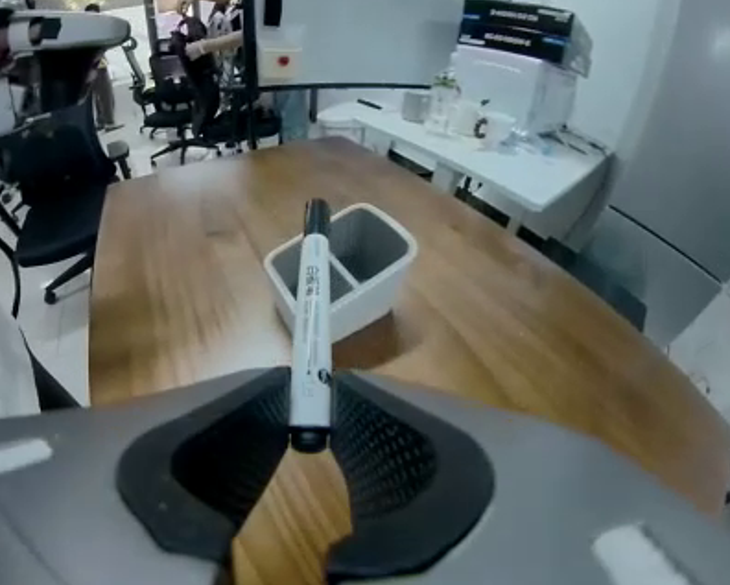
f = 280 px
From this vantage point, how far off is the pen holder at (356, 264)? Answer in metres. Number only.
0.338
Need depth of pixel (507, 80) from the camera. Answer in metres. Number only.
0.652
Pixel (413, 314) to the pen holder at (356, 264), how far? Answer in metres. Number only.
0.089
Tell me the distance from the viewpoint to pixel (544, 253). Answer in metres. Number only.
0.907
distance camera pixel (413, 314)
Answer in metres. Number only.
0.317
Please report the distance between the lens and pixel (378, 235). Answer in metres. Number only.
0.290
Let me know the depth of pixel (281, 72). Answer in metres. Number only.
0.606
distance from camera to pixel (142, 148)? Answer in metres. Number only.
2.104
